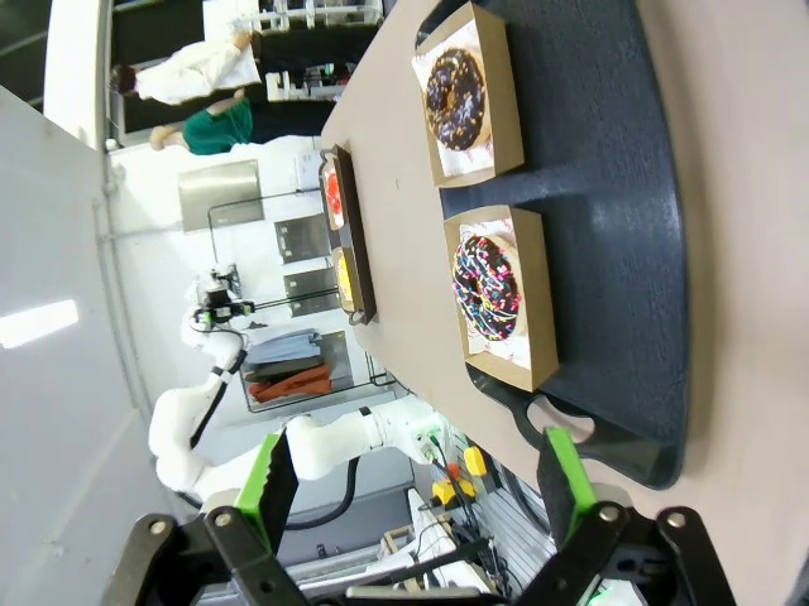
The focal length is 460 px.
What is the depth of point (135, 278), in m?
3.86
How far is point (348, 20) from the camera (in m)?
2.91
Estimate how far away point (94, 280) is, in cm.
323.4
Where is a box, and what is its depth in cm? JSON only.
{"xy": [535, 284], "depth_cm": 33.8}
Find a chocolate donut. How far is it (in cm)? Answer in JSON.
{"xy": [487, 293], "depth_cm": 37.9}
